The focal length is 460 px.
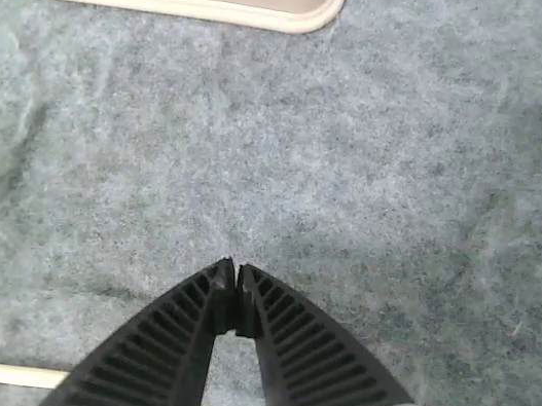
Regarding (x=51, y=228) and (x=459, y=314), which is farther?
(x=51, y=228)

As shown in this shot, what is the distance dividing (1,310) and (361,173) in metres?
0.134

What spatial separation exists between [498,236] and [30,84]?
0.604 ft

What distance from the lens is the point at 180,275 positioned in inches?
6.30

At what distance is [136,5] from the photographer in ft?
0.618

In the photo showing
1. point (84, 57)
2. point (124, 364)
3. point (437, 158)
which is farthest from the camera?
point (84, 57)

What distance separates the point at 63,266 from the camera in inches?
6.48

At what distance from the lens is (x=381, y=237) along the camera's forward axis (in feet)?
0.515

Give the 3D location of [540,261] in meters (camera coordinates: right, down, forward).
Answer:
(0.085, 0.019, 0.148)

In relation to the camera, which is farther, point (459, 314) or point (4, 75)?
point (4, 75)

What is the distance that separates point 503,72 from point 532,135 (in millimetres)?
26

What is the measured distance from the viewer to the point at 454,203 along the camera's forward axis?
0.515ft

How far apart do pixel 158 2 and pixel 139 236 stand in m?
0.095

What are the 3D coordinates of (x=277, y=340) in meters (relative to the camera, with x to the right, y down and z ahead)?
(0.001, 0.030, 0.100)

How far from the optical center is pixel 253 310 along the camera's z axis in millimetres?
112

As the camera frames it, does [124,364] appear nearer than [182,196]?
Yes

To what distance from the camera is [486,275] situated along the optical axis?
5.85 inches

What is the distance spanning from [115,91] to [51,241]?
62 millimetres

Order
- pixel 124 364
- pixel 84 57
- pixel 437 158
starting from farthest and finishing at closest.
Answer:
pixel 84 57 → pixel 437 158 → pixel 124 364

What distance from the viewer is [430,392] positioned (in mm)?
141

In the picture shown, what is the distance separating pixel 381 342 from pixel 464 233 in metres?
0.045

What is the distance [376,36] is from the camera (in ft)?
0.583

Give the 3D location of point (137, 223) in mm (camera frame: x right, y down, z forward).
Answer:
(-48, 7, 167)
